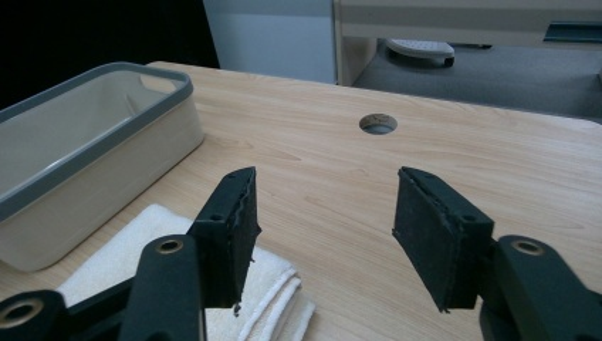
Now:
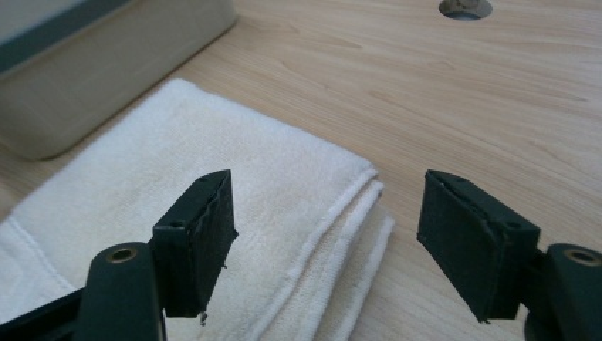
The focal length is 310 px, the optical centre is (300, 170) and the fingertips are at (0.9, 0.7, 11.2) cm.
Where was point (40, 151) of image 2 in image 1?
[35, 265]
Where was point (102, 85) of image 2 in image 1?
[93, 206]
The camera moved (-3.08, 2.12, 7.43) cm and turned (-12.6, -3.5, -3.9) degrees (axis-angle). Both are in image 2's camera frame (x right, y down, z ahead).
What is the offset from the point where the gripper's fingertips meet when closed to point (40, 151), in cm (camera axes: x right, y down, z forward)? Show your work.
In image 1: (35, 265)
Lens distortion: small
Without the rotation = (35, 265) rotated by (12.6, 3.5, 3.9) degrees = (71, 175)
Parallax in x = 71 - 40 = 31 px
Pixels from centre = 71 - 300 = -229 px
Depth = (focal length · move right - pixels from centre · move ahead) / parallax = (310 · (-3.08) - (-229) · 7.43) / 31 = (-954.8 - (-1701.47)) / 31 = 746.67 / 31 = 24.1 cm
Right of the camera ≈ -20.5 cm
Down from the camera ≈ -1.5 cm
From the fingertips = (right, down, depth) - fingertips = (-20.5, -1.5, 24.1) - (0.9, 0.7, 11.2) = (-21.4, -2.2, 12.9) cm
Between the fingers? no
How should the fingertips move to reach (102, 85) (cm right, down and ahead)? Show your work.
In image 1: (93, 206)
Lens distortion: small
Without the rotation = (93, 206) rotated by (12.6, 3.5, 3.9) degrees = (119, 124)
Parallax in y = 124 - 85 = 39 px
Pixels from centre = 124 - 170 = -46 px
Depth = (focal length · move down - pixels from centre · move ahead) / parallax = (310 · 2.12 - (-46) · 7.43) / 39 = (657.2 - (-341.78)) / 39 = 998.98 / 39 = 25.6 cm
Right of the camera ≈ -16.5 cm
Down from the camera ≈ -7.0 cm
From the fingertips = (right, down, depth) - fingertips = (-16.5, -7.0, 25.6) - (0.9, 0.7, 11.2) = (-17.4, -7.7, 14.4) cm
Between the fingers? no
